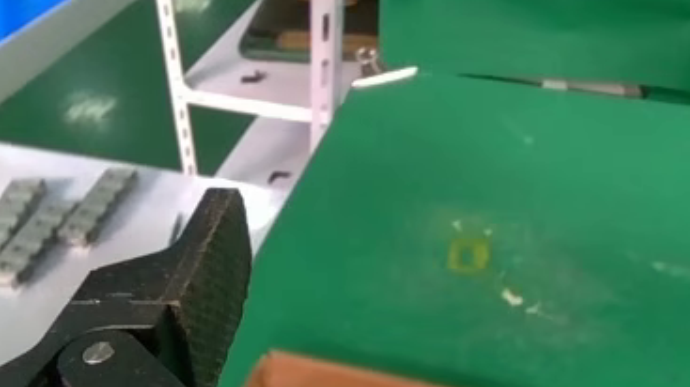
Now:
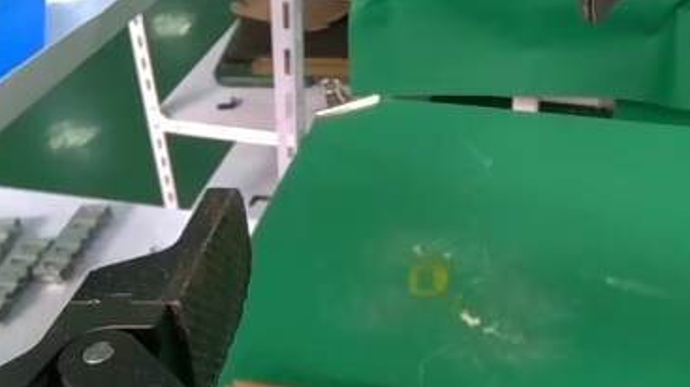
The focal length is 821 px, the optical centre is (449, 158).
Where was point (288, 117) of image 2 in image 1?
[324, 85]
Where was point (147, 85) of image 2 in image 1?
[172, 54]
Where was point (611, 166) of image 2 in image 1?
[657, 148]
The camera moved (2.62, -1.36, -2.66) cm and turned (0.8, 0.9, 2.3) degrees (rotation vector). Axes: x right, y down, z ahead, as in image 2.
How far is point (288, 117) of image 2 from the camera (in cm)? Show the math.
In image 1: (324, 85)
Lens distortion: small
Without the rotation = (324, 85) rotated by (-0.8, -0.9, -2.3) degrees = (308, 102)
Disparity in x = 308 - 288 = 20 px
Pixels from centre = 308 - 449 = -141 px
Depth = (focal length * move right - pixels from centre * move ahead) / disparity = (821 * 2.62 - (-141) * (-2.66)) / 20 = (2151.02 - 375.06) / 20 = 1775.96 / 20 = 88.8 cm
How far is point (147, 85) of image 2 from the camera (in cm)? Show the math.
In image 1: (172, 54)
Lens distortion: small
Without the rotation = (172, 54) rotated by (-0.8, -0.9, -2.3) degrees = (154, 77)
Disparity in y = 77 - 85 = -8 px, too small to triangulate
Depth ~ 161.9 cm
